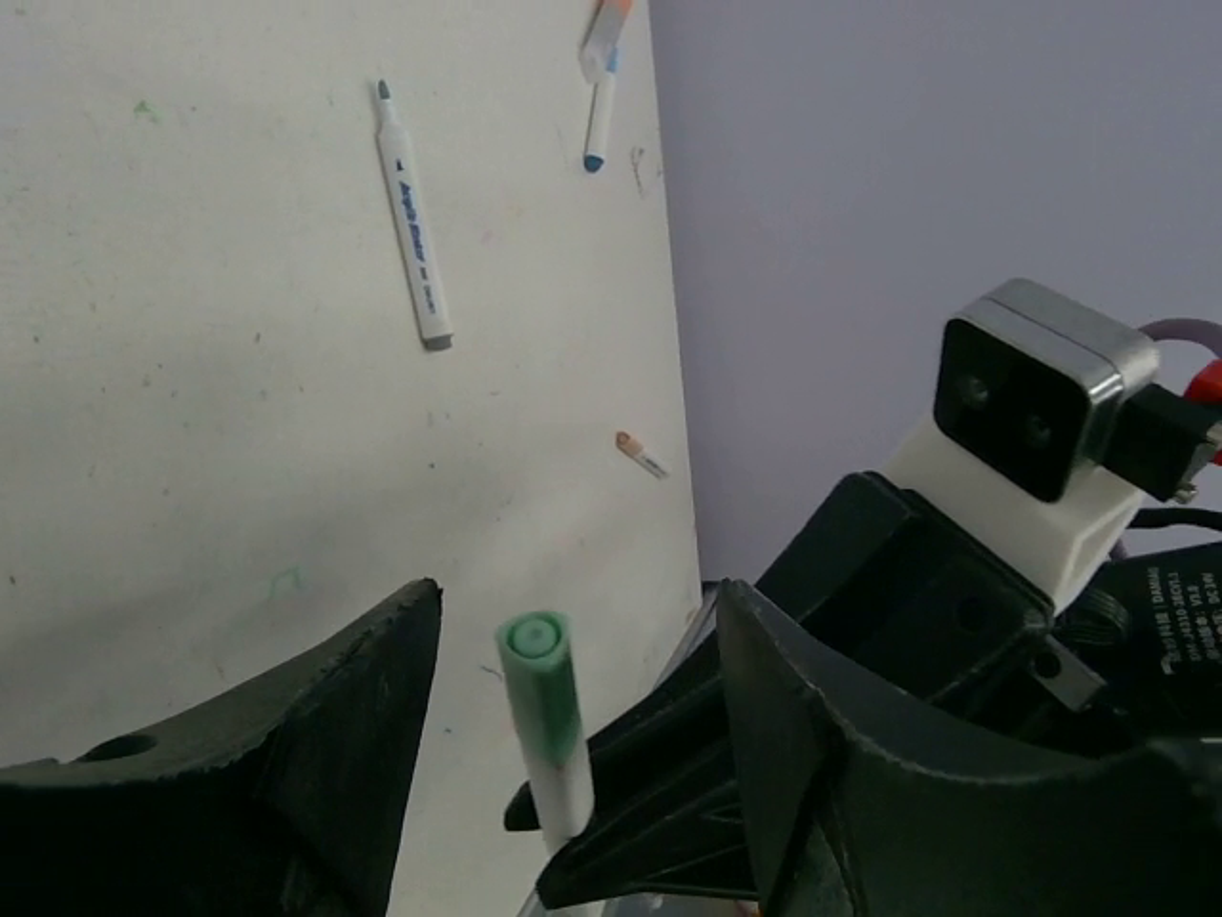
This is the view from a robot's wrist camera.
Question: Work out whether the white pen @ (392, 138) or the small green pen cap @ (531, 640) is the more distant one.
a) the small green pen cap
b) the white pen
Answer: b)

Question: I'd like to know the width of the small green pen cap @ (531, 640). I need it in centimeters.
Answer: 1.1 cm.

